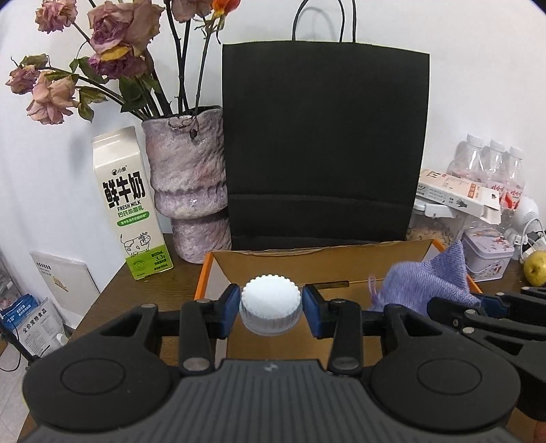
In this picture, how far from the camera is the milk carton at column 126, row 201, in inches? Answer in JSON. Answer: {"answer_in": 12.4}
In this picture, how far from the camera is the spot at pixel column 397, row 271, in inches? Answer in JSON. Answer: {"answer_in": 8.2}
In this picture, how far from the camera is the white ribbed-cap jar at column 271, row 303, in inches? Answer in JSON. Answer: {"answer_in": 5.6}
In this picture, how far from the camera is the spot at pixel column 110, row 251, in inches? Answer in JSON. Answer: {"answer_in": 23.5}
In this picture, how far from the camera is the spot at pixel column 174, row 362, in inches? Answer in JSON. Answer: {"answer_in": 9.7}
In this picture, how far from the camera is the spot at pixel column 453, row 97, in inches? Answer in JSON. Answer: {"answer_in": 12.3}
